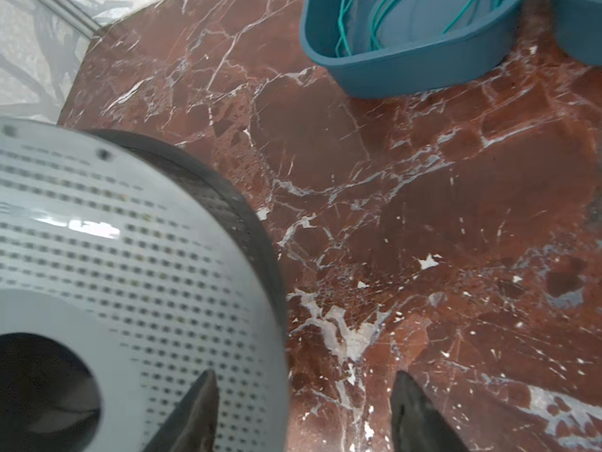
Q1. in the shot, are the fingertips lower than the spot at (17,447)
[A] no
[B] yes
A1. A

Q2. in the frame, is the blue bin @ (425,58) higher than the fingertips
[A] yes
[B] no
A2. A

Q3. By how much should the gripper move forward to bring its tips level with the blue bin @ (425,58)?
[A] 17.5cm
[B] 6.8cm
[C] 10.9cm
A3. A

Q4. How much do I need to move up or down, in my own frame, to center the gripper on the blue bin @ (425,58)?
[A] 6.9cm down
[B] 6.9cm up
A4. B

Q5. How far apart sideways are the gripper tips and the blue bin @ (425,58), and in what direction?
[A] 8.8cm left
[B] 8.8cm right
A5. B

